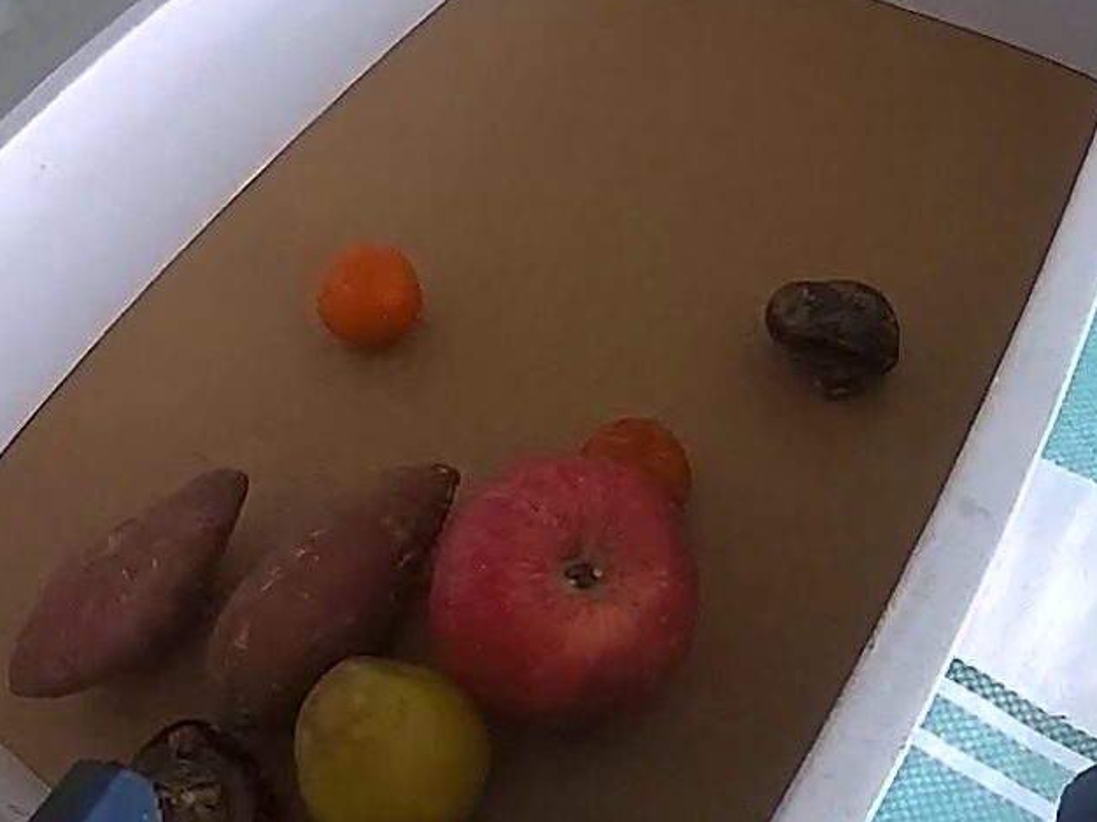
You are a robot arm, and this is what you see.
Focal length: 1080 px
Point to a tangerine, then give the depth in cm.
x=372, y=293, 33.8 cm
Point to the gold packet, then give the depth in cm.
no gold packet in this image
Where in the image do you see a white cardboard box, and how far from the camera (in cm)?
x=1008, y=465, 20.9 cm
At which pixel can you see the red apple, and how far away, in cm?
x=565, y=588, 24.9 cm
